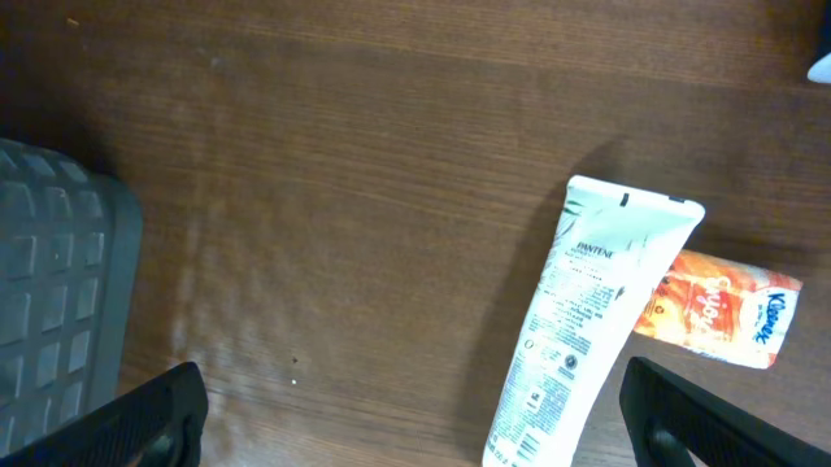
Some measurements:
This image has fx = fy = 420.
Estimate the straight-line distance from the gripper tips to the white Pantene tube. (Unit: m) Use a full sentence.
The gap from the gripper tips to the white Pantene tube is around 0.182 m.
